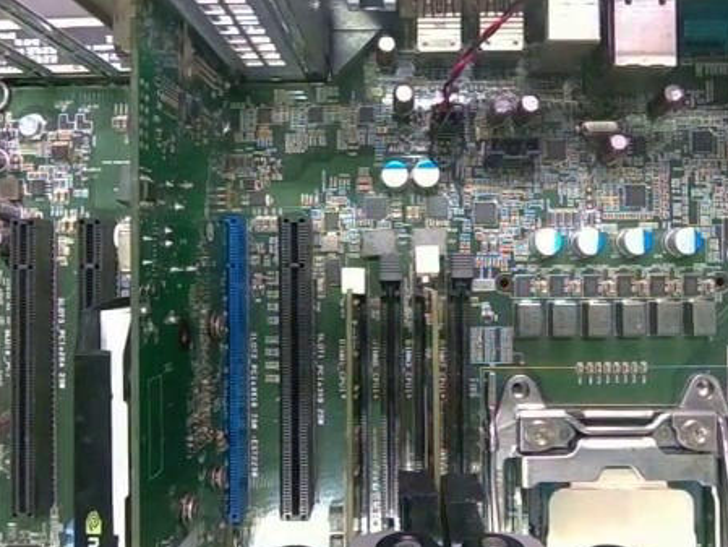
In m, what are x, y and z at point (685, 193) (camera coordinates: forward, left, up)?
(0.191, -0.098, 0.024)

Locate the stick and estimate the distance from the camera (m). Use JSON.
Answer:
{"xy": [436, 379], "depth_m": 0.193}

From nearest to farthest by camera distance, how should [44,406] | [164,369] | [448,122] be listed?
1. [164,369]
2. [448,122]
3. [44,406]

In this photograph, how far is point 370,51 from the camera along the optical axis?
198 mm

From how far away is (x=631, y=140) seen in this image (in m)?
0.192

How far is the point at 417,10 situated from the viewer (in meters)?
0.181

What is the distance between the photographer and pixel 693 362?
0.191 metres

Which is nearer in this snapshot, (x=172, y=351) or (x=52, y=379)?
(x=172, y=351)

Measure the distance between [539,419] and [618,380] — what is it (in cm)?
2.8

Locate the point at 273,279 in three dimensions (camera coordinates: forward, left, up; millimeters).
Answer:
(200, 28, -2)

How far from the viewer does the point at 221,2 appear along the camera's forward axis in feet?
0.460

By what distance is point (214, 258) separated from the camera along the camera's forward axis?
0.177 meters

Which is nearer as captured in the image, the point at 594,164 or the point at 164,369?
the point at 164,369

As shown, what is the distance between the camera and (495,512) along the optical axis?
7.57 inches

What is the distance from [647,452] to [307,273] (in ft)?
0.375

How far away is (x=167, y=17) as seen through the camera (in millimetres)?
143

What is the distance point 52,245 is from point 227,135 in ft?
0.215

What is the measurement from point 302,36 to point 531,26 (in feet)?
0.213
